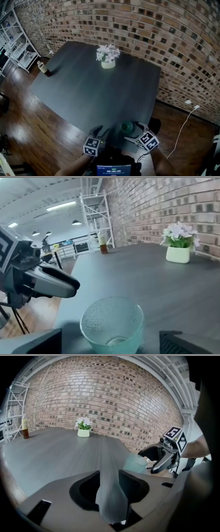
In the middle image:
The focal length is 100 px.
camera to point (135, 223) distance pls 132.1cm
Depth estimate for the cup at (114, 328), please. 14.8cm
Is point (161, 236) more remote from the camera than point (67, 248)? no
